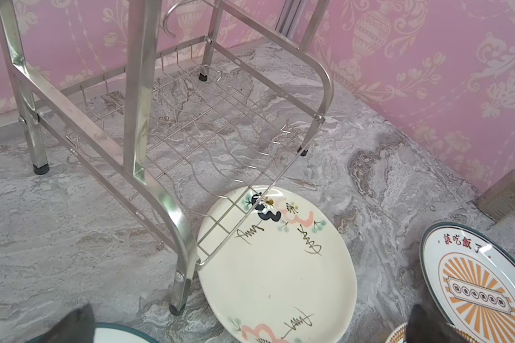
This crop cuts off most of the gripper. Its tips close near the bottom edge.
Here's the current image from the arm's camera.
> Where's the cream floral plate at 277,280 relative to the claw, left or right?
right
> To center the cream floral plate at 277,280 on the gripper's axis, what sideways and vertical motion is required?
right: 0.036 m and down: 0.229 m
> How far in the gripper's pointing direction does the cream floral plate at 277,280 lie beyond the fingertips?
0.214 m
